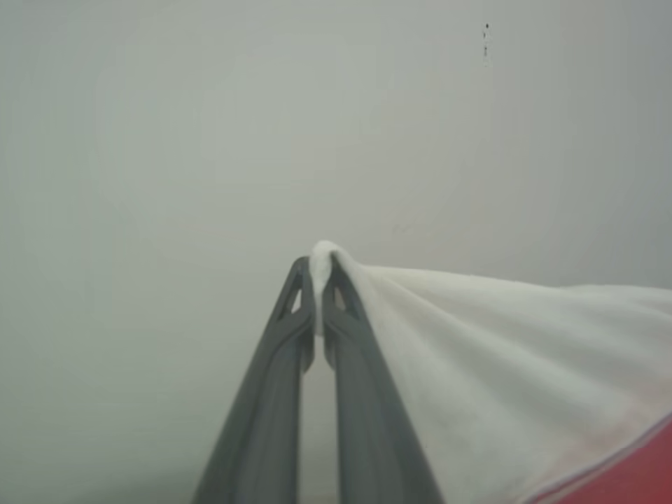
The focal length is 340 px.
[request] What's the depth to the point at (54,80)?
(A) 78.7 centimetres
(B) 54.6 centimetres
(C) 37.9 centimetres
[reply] (C)
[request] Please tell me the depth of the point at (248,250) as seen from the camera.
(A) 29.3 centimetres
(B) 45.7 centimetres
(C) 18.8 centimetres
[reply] (B)
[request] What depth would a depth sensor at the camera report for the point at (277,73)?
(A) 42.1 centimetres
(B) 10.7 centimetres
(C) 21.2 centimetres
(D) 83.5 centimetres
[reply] (A)
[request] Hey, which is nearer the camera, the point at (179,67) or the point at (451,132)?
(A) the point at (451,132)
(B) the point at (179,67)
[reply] (B)
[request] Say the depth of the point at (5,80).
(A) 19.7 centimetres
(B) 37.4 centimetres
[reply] (B)
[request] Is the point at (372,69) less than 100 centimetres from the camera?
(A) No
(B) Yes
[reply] (B)
